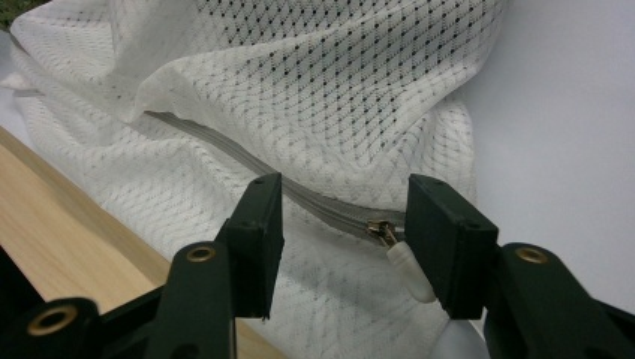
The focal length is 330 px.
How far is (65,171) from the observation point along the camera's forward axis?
0.636 feet

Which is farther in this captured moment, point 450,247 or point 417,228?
point 417,228

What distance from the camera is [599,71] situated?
0.196 meters

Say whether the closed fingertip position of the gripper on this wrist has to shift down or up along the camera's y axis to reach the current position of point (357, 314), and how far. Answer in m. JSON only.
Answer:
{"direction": "down", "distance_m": 0.045}

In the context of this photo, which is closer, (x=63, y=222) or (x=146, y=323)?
(x=146, y=323)

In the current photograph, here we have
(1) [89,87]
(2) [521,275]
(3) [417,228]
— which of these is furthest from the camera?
(1) [89,87]

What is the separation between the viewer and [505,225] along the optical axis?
14.5 cm

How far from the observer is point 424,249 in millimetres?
90

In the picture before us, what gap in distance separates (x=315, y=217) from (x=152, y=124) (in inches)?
5.00

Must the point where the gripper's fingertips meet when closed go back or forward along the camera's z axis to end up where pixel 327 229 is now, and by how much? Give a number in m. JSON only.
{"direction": "forward", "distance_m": 0.031}

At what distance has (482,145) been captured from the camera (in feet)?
0.568

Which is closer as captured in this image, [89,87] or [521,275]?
[521,275]

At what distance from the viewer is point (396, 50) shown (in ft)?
0.519

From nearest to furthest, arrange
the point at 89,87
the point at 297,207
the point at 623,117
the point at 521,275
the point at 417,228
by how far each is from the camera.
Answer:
the point at 521,275 → the point at 417,228 → the point at 297,207 → the point at 623,117 → the point at 89,87

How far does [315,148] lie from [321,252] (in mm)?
46

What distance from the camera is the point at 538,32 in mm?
225

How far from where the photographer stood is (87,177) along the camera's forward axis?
186mm

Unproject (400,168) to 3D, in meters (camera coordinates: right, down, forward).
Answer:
(0.035, -0.004, 0.137)

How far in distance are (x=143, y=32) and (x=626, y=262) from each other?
0.262 metres

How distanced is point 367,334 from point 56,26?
0.293 meters

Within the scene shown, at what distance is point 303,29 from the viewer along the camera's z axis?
168 mm

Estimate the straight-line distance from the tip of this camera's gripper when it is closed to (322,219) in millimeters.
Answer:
34

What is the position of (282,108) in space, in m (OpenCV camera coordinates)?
(-0.017, -0.036, 0.165)

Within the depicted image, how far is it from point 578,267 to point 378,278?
83 millimetres

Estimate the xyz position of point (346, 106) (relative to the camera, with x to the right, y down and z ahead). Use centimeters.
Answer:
(1.5, -3.6, 16.2)

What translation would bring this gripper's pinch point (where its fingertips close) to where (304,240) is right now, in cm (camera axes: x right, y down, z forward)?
(-1.4, 2.0, 3.1)
